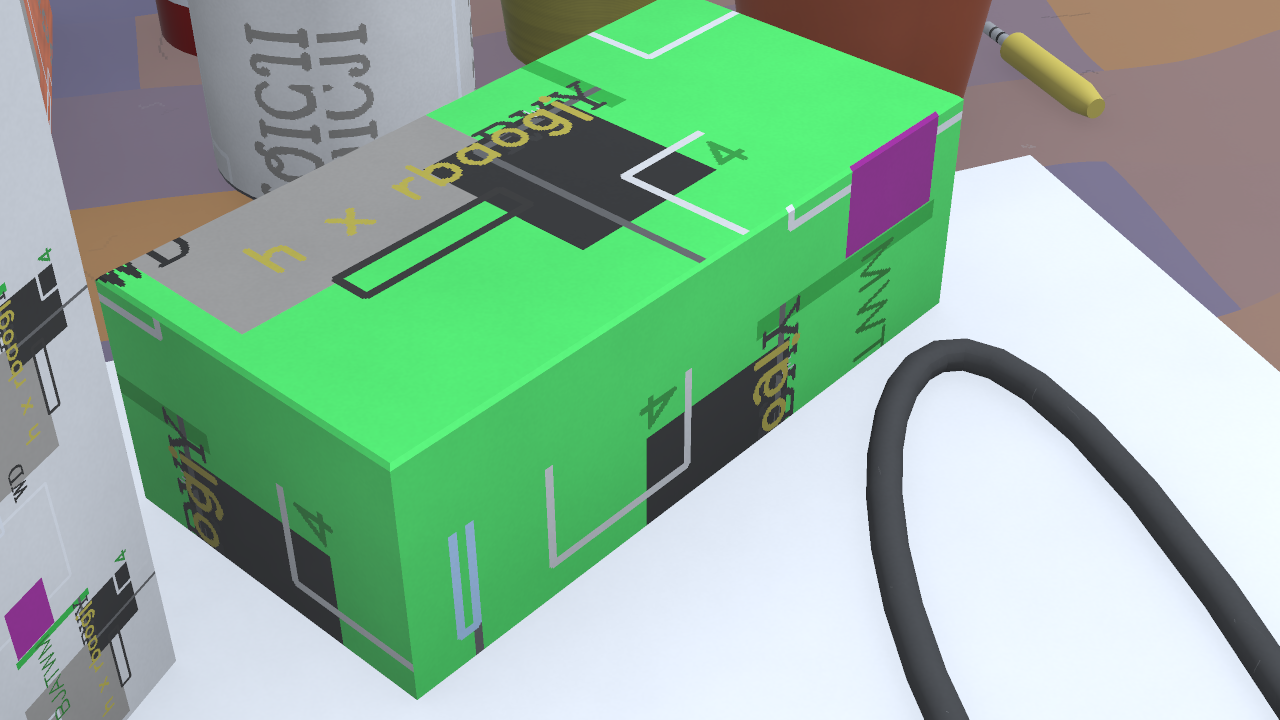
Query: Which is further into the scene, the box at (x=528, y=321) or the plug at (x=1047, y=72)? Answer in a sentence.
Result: The plug is further away.
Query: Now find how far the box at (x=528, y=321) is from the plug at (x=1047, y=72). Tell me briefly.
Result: Close to 22 cm.
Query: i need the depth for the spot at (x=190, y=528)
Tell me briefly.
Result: 33 cm, roughly.
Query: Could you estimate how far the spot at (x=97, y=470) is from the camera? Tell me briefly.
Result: 27 cm or so.
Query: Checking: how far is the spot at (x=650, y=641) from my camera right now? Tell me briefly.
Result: Roughly 30 cm from the viewpoint.
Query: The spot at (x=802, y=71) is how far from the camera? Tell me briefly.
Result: Estimated at 36 cm.
